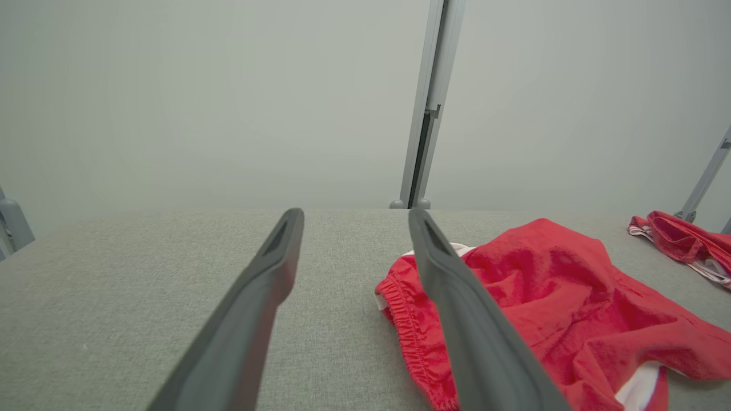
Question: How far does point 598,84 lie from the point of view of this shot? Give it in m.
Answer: About 0.73 m.

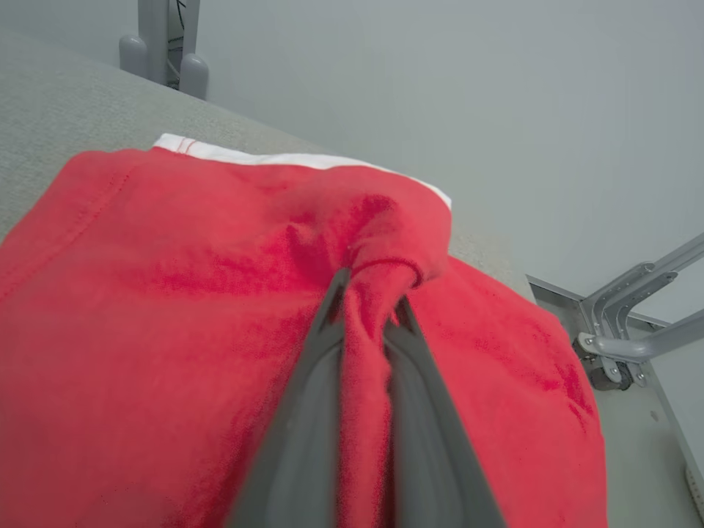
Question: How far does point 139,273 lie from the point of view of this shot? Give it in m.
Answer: About 0.13 m.

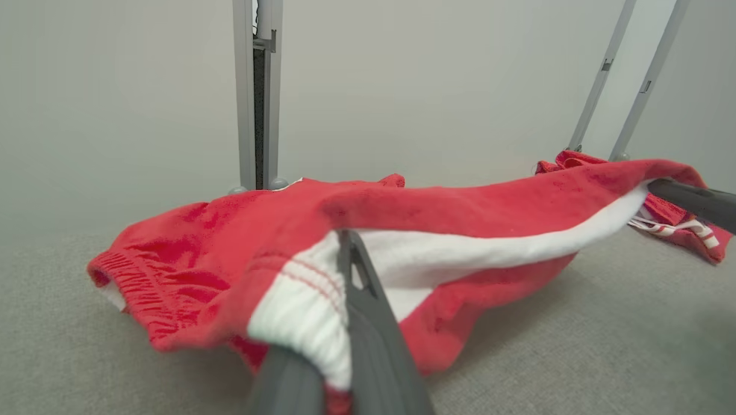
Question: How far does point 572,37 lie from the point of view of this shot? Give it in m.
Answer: About 0.98 m.

